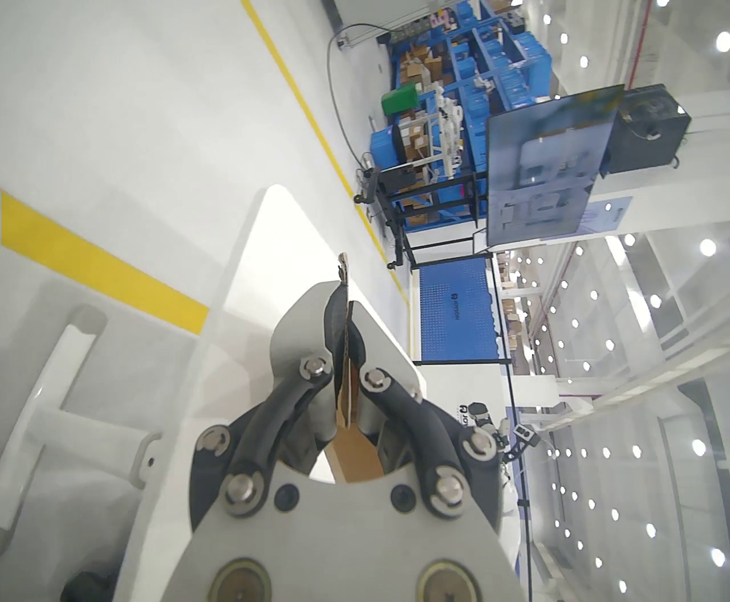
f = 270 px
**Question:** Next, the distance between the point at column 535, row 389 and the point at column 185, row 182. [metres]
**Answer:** 5.66 m

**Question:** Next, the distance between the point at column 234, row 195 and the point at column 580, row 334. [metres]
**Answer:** 6.36 m

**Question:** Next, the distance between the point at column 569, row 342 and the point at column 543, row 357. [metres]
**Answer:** 0.56 m

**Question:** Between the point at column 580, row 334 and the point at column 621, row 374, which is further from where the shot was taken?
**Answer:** The point at column 580, row 334

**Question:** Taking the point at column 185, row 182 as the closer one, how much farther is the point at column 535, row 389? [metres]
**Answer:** 3.77 m

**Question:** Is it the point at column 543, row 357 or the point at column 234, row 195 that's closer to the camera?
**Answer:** The point at column 234, row 195

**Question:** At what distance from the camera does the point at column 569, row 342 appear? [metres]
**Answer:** 5.25 m

